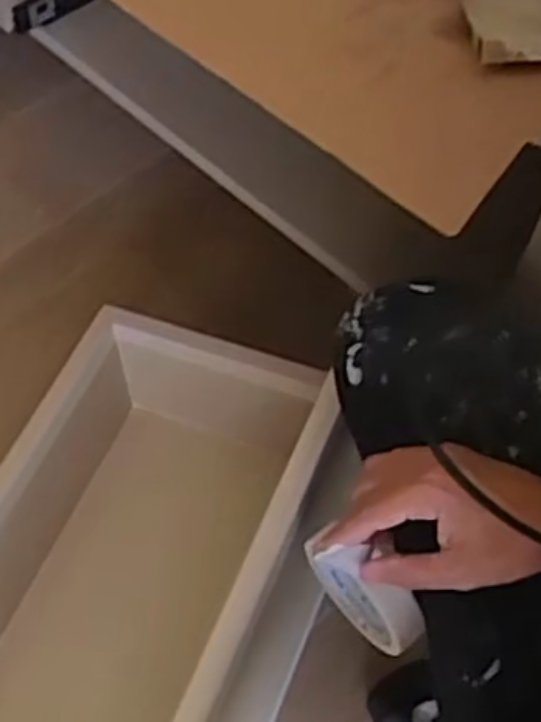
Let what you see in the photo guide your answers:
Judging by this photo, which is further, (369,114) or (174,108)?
(174,108)

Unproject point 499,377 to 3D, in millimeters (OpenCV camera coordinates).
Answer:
(153, 11, 652)

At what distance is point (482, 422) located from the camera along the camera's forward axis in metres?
0.649

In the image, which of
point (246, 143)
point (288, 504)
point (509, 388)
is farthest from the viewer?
point (246, 143)

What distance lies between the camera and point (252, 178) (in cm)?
95.9

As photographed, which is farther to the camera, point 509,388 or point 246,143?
point 246,143

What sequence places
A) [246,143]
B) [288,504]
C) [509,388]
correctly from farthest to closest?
[246,143]
[288,504]
[509,388]

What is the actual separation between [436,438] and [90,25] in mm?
662

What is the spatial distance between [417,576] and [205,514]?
376 mm

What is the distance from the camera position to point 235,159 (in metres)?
0.951

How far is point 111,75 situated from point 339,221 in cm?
39.4

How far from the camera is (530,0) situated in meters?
0.703

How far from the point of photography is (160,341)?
939 mm

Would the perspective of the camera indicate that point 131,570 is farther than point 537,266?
Yes

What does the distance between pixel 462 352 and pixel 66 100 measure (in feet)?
2.569

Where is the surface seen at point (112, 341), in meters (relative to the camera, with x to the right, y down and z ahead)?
(-0.161, -0.020, 0.961)

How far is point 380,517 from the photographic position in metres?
0.587

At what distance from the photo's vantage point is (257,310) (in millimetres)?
1089

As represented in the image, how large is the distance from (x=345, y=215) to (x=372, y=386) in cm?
20.3

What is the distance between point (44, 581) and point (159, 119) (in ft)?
1.653

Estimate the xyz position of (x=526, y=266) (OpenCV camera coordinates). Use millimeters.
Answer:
(203, -75, 771)

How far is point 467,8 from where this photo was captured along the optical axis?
2.346ft

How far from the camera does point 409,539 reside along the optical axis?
597mm
